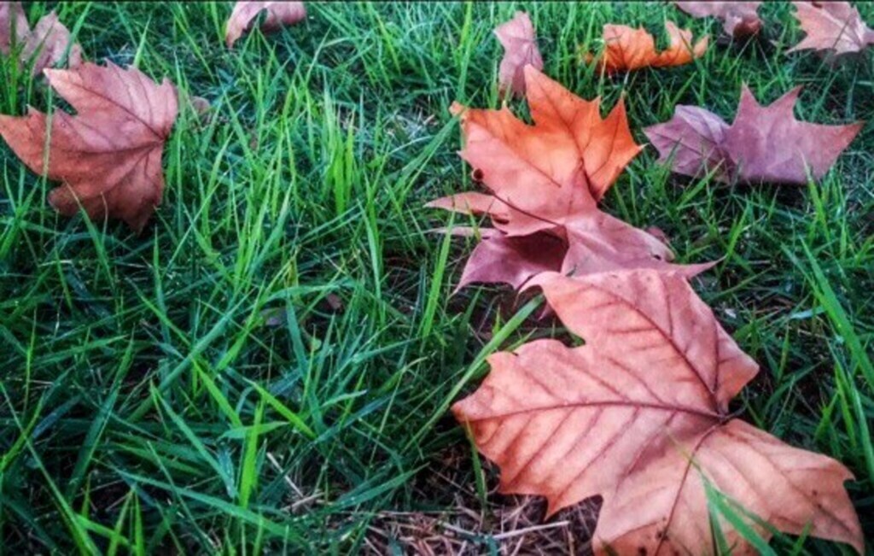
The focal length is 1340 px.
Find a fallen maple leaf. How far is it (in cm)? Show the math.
Location: (551, 191)
Endpoints: (497, 110), (604, 270)
Size in the image = √((604 - 497)² + (270 - 110)²) = 192 px
Real size ≈ 13.7 cm
Depth = focal length × real size / size in the image = 1340 × 13.7 / 192 = 95.6 cm
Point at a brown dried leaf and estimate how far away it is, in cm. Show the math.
Location: (751, 142)
Endpoints: (648, 137), (848, 143)
Size in the image = √((848 - 648)² + (143 - 137)²) = 200 px
Real size ≈ 15.6 cm
Depth = focal length × real size / size in the image = 1340 × 15.6 / 200 = 104.5 cm
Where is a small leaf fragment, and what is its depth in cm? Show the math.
Location: (644, 49)
Endpoints: (583, 55), (706, 45)
Size in the image = √((706 - 583)² + (55 - 45)²) = 123 px
Real size ≈ 10.6 cm
Depth = focal length × real size / size in the image = 1340 × 10.6 / 123 = 115.5 cm
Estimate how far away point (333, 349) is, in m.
0.887
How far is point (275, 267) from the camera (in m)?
0.955
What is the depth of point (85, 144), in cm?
97.4
